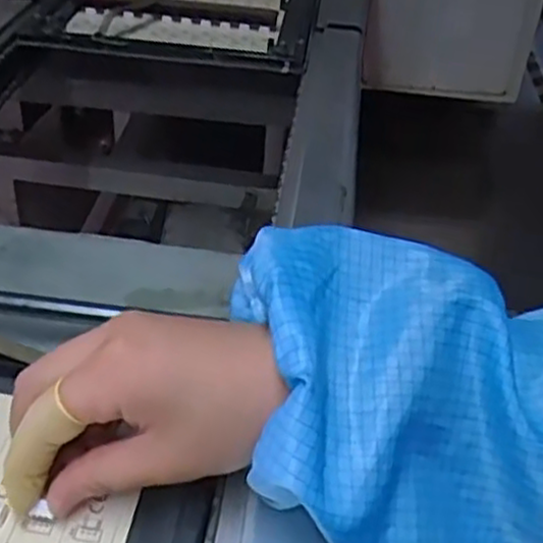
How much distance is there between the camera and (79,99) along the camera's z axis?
2.887 feet

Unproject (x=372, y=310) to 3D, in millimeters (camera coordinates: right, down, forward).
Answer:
(41, 16, 311)

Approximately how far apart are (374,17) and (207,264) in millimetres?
1189

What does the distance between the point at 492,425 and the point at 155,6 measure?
1.840ft

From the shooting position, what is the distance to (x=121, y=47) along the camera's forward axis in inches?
26.22

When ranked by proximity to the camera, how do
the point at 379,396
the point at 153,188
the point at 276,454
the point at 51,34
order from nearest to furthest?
the point at 276,454 → the point at 379,396 → the point at 51,34 → the point at 153,188

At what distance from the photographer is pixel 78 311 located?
51.6cm

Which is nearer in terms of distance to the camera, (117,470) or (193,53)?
(117,470)

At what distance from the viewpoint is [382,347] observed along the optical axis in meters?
0.30

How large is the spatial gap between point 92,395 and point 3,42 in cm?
48.3

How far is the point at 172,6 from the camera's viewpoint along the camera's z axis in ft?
2.37

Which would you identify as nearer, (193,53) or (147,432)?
(147,432)

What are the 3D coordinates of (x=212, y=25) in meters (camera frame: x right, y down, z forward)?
(-0.057, -0.236, 0.721)

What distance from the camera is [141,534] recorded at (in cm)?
29.6

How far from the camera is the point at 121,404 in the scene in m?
0.27

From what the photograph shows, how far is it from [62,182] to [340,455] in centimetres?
84.0

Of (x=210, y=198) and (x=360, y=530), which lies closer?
(x=360, y=530)

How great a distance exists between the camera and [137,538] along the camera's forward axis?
0.29 metres

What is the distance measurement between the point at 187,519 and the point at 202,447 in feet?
0.11

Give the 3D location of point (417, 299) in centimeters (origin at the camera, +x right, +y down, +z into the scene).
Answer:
(5.9, 1.1, 30.8)

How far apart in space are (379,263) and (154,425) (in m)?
0.12

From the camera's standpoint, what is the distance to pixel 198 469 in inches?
11.40

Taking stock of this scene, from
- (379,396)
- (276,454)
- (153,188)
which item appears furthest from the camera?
(153,188)
